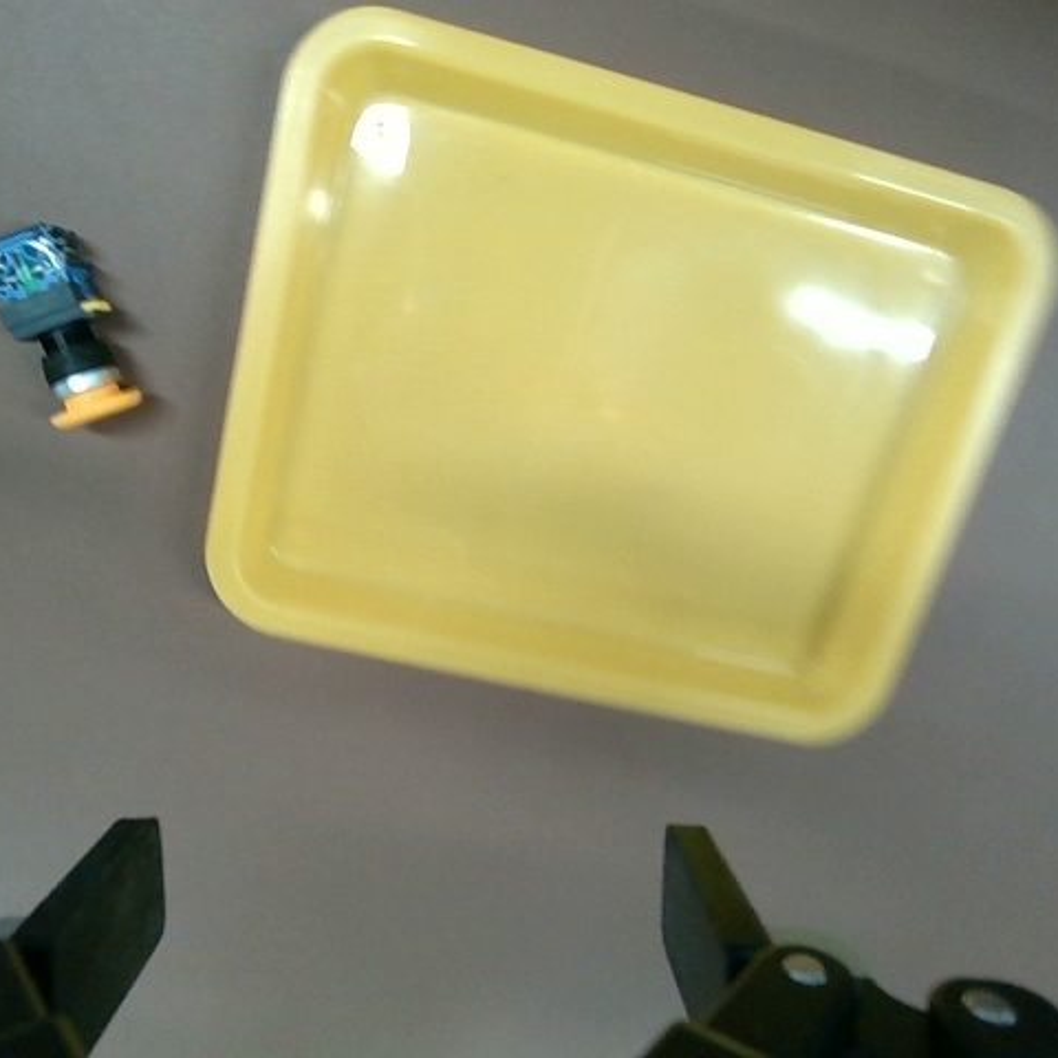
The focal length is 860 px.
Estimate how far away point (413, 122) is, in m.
0.36
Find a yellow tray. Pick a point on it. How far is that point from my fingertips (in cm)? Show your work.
Where the fingertips would meet: pixel (421, 843), depth ≈ 16.4 cm
Yellow tray: pixel (627, 380), depth ≈ 39.3 cm
Ahead = object depth − fingertip depth = 39.3 − 16.4 = 22.9 cm
Right of the fingertips ≈ 8.0 cm
Down from the fingertips ≈ -13.0 cm
Distance = √(ahead² + right² + down²) = √(22.9² + 8.0² + (-13.0)²) = 27.5 cm
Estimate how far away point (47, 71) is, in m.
0.35
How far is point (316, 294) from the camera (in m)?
0.37
